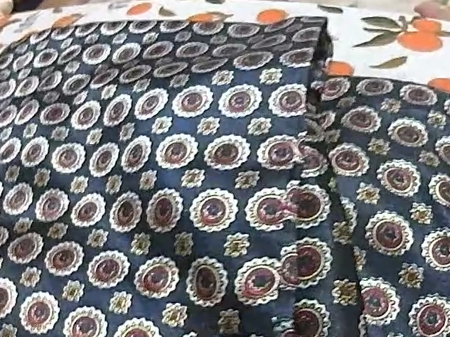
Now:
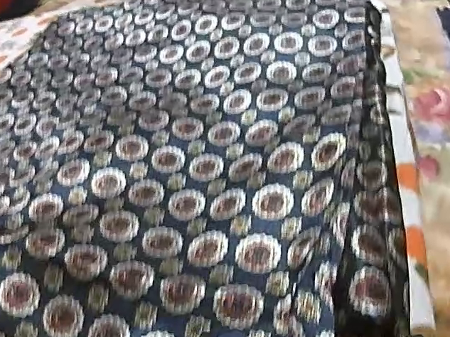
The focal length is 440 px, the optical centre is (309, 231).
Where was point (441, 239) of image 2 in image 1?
out of view
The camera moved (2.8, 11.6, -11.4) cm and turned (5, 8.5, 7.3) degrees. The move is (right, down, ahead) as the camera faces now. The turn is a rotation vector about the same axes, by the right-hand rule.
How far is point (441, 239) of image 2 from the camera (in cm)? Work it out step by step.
Match in image 1: out of view, so can't triangulate
Depth by eye ≈ 52.6 cm
